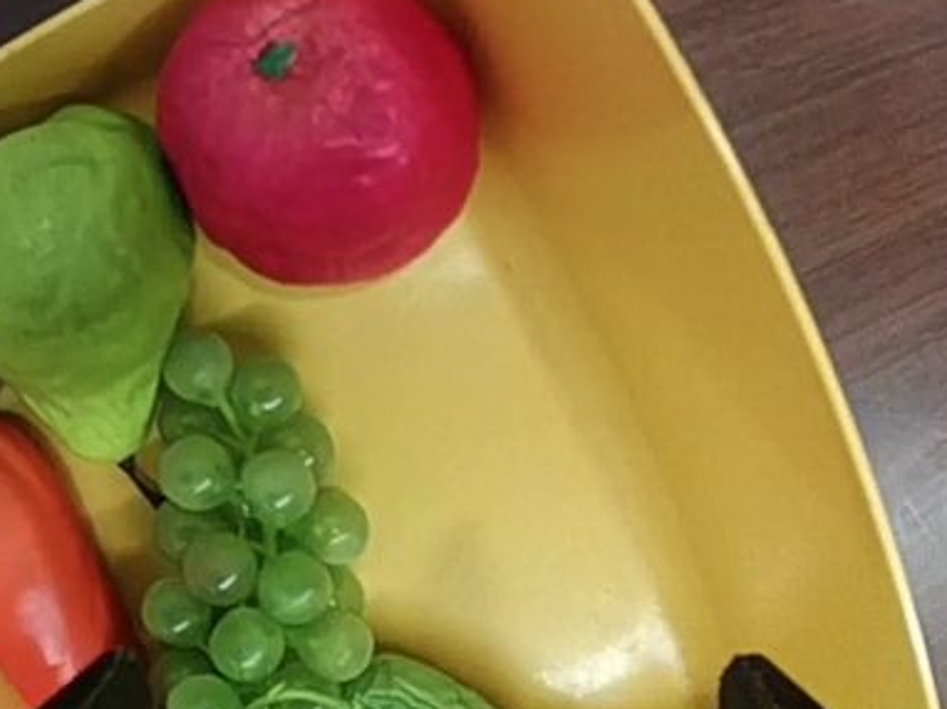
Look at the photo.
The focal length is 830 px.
(1) Nudging the red apple at pixel column 318, row 115 so it sits nearer the image's vertical centre line means moving it which way, right or left?
Solution: Right.
(2) If the image were rotated by 180 degrees, would the red apple at pixel column 318, row 115 lie to the left or right of the orange carrot at pixel column 8, row 546?
Solution: Left.
